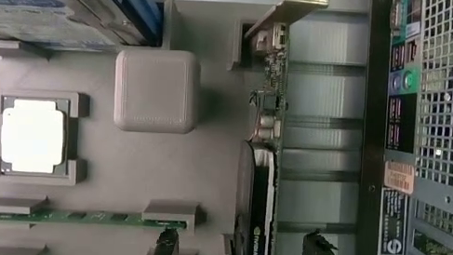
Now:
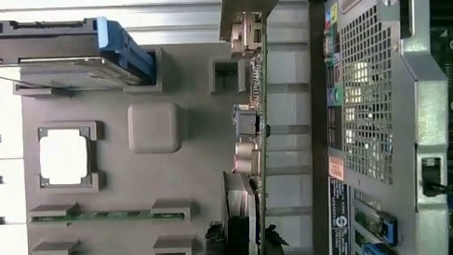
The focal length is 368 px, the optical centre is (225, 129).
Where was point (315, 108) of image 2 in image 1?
[372, 97]
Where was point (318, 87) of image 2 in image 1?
[379, 69]
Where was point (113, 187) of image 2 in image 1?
[95, 180]
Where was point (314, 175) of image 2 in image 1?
[363, 184]
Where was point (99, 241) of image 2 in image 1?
[72, 249]
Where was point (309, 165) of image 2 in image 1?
[356, 171]
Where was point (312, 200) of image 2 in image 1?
[356, 216]
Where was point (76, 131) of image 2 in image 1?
[52, 104]
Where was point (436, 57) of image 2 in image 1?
out of view
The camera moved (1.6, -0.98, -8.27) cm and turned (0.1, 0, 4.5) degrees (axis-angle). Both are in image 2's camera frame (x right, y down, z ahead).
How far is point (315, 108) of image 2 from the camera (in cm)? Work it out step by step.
In image 1: (372, 97)
Lens distortion: small
Without the rotation = (372, 97) rotated by (-0.1, 0, -4.5) degrees = (369, 86)
Disparity in x = 369 - 315 = 54 px
Pixels from centre = 369 - 225 = 144 px
Depth = (focal length × move right - pixels from centre × move ahead) / disparity = (368 × 1.6 - 144 × (-8.27)) / 54 = (588.8 - (-1190.88)) / 54 = 1779.68 / 54 = 33.0 cm
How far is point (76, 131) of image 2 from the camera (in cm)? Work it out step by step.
In image 1: (52, 104)
Lens distortion: small
Without the rotation = (52, 104) rotated by (-0.1, 0, -4.5) degrees = (51, 118)
Disparity in x = 51 - 76 = -25 px
Pixels from centre = 51 - 225 = -174 px
Depth = (focal length × move right - pixels from centre × move ahead) / disparity = (368 × 1.6 - (-174) × (-8.27)) / (-25) = (588.8 - 1438.98) / (-25) = -850.18 / (-25) = 34.0 cm
